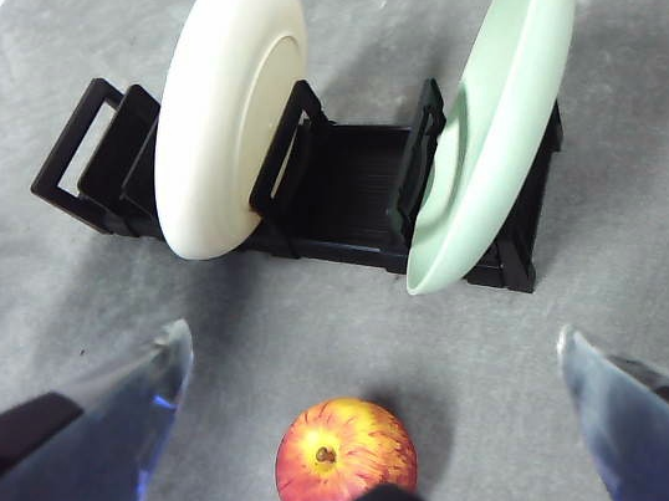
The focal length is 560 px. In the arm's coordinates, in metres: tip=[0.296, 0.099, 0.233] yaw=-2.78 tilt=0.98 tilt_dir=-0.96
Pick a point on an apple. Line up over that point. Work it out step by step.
Apple: at (345, 460)
Going straight down, the gripper lands at: (506, 483)
Gap right in the image: about -0.071 m
Gap up in the image: about 0.004 m
Image right, in the arm's axes = (cos(yaw), sin(yaw)) = (cos(-2.78), sin(-2.78)) = (-0.935, -0.354)
Image up, in the arm's axes = (-sin(yaw), cos(yaw)) = (0.354, -0.935)
Move = gap right * image right + gap up * image up = -0.071 * (-0.935, -0.354) + 0.004 * (0.354, -0.935) = (0.068, 0.021) m
Goal = tip + move = (0.296, 0.099) + (0.068, 0.021) = (0.364, 0.120) m
Distance to move = sqrt(0.068^2 + 0.021^2) = 0.071 m
Lined up before the move (within 0.02 m)? 0.071 >= 0.02, so no
